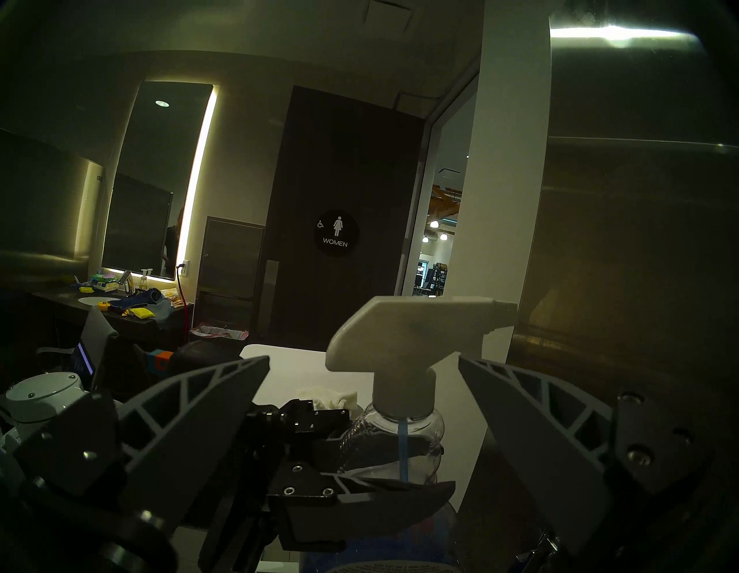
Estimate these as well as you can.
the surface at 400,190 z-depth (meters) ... 1.866
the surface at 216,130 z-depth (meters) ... 1.821
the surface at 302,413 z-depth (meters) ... 0.188
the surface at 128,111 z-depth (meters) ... 1.729
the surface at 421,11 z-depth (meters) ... 1.226
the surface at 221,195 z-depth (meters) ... 1.879
